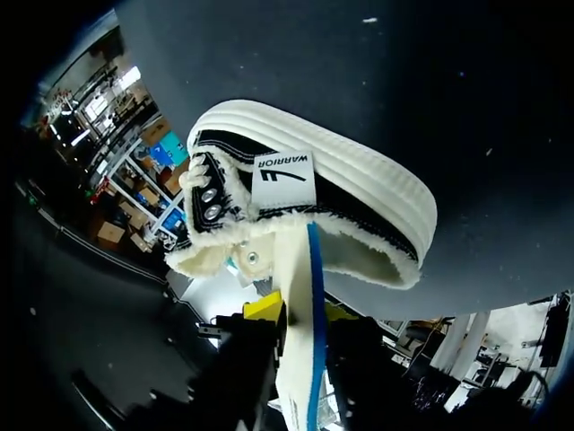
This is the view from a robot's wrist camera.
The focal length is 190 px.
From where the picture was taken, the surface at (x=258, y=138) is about 11.3 cm away.
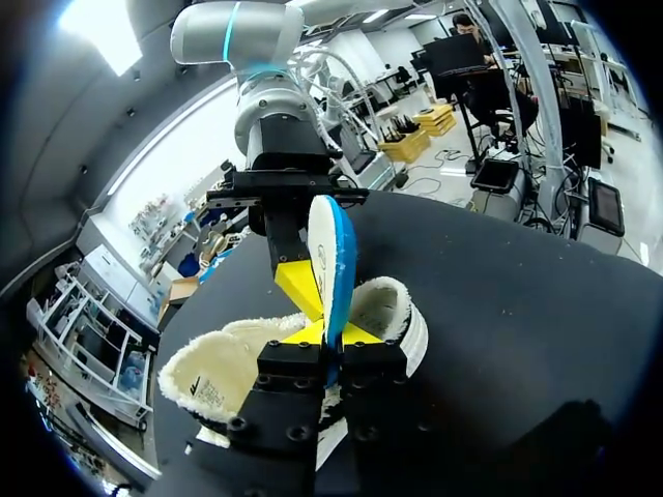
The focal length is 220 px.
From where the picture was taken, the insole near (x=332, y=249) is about 9.3 cm away.
